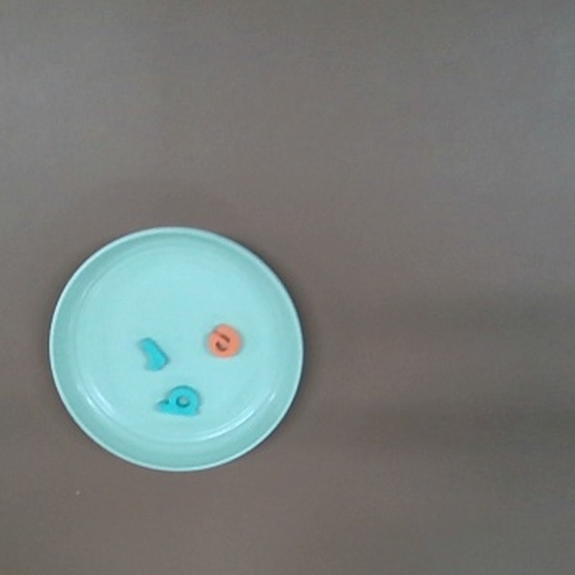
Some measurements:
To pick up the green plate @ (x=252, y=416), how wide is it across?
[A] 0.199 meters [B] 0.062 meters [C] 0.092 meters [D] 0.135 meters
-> [A] 0.199 meters
